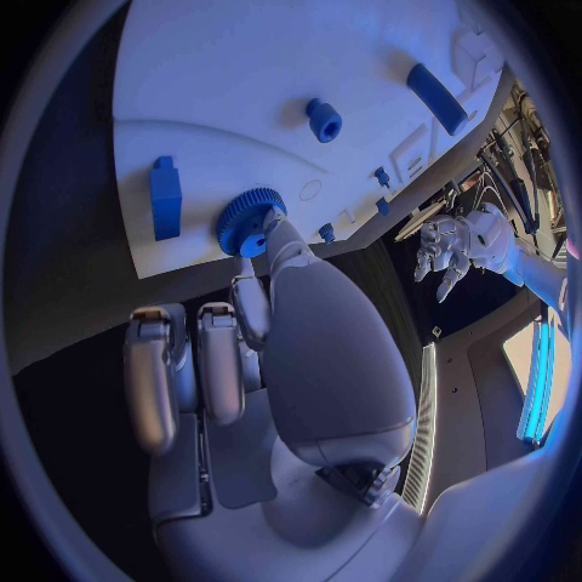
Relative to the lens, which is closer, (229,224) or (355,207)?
(229,224)

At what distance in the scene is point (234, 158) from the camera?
0.250 ft

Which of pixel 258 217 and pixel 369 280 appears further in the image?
pixel 369 280

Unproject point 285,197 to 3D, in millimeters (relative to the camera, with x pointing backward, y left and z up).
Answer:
(-130, 1, 64)

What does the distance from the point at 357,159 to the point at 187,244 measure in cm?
15.9

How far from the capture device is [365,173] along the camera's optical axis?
15.3cm

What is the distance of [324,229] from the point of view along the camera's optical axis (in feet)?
0.744

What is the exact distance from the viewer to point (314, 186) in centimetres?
13.6

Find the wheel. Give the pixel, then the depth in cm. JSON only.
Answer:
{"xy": [249, 221], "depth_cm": 11.8}

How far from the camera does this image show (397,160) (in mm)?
138

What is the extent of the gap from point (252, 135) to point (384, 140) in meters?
0.129

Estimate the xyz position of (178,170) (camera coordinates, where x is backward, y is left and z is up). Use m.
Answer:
(-0.063, 0.054, 0.048)

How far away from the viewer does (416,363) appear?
172.3 centimetres

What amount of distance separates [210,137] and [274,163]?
0.045 meters

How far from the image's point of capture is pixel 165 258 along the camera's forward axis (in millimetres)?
110

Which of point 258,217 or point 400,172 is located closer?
point 258,217

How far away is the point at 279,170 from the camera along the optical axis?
0.333ft

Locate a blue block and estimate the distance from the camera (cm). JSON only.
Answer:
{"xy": [165, 198], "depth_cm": 4.8}

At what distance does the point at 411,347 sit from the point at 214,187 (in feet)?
8.101
